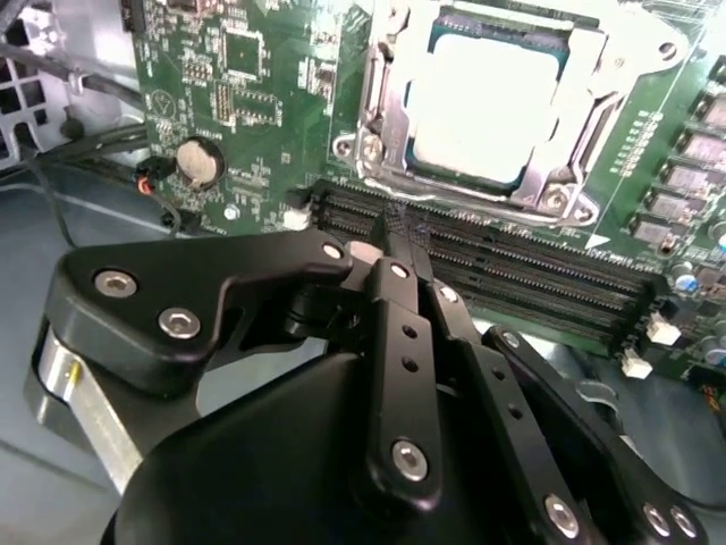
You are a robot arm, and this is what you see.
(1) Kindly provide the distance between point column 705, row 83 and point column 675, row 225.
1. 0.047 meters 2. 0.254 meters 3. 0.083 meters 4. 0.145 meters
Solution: 1. 0.047 meters
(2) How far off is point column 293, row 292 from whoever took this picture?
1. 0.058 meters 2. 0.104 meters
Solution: 2. 0.104 meters
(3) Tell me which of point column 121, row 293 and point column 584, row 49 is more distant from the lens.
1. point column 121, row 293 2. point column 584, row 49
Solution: 2. point column 584, row 49
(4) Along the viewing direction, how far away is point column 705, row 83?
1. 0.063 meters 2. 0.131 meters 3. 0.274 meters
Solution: 2. 0.131 meters
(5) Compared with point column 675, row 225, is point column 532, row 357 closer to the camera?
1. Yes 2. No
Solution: 1. Yes
